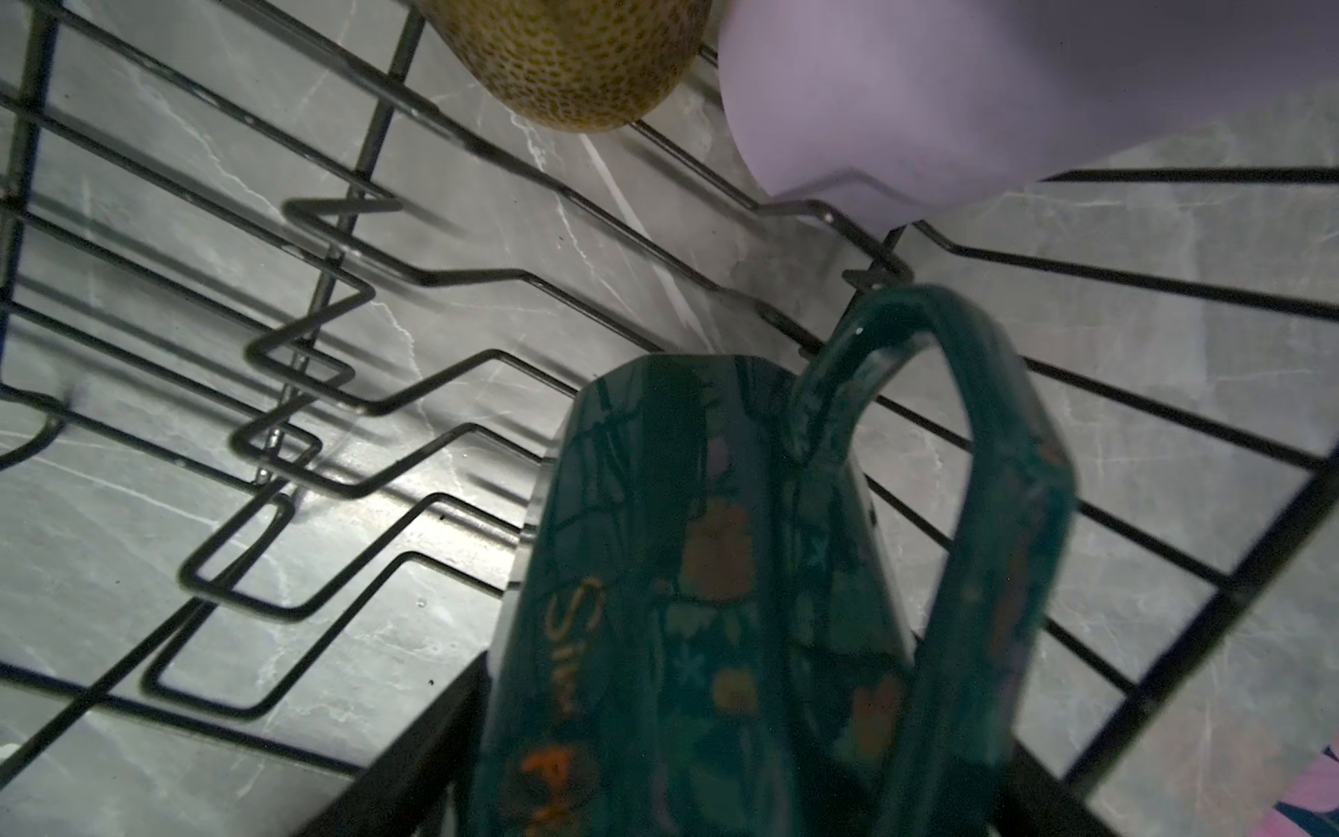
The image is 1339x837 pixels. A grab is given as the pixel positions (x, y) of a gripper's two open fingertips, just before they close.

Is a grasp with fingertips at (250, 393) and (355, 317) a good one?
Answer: Yes

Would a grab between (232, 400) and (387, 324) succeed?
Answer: Yes

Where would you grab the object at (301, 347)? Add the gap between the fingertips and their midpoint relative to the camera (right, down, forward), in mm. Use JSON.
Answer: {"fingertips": [[241, 396], [379, 326]], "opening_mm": 52, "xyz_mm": [-132, -13, 157]}

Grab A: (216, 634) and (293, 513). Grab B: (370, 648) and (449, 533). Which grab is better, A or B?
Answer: A

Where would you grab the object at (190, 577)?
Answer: [[236, 616], [277, 533]]

